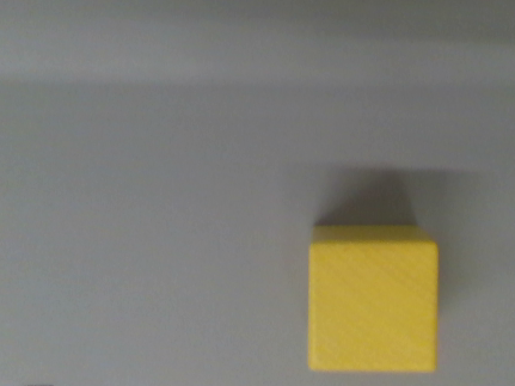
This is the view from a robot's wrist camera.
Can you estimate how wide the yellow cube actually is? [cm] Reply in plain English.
The estimated width of the yellow cube is 4.4 cm.

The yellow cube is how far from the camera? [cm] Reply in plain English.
The yellow cube sits 24.7 cm from the camera.

